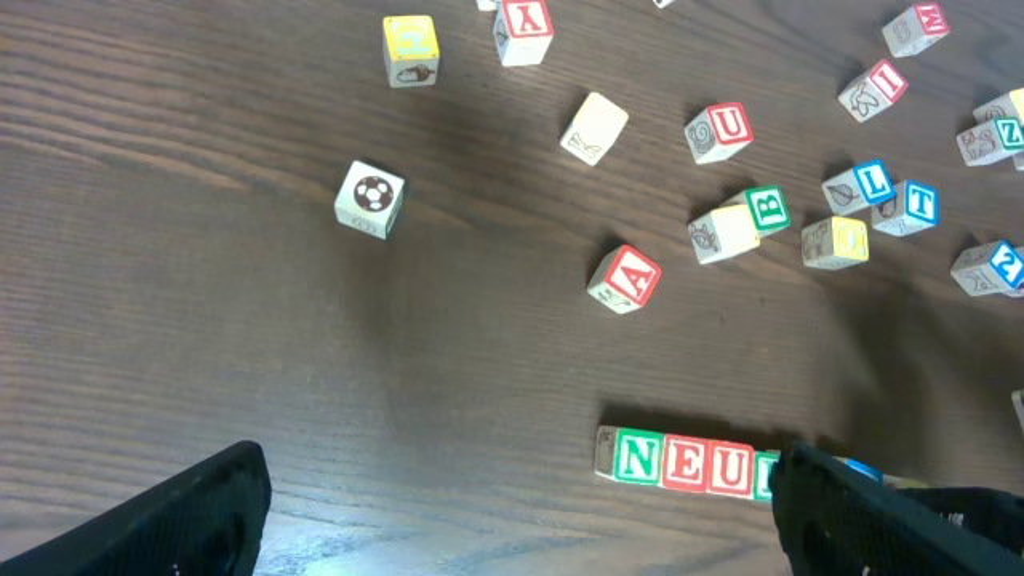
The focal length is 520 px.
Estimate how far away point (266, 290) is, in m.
0.296
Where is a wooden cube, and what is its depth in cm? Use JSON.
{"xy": [876, 88], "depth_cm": 40.5}
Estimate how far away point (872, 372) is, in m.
0.383
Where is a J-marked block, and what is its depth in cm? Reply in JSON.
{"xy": [368, 202], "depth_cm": 28.8}
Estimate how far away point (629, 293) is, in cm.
31.5
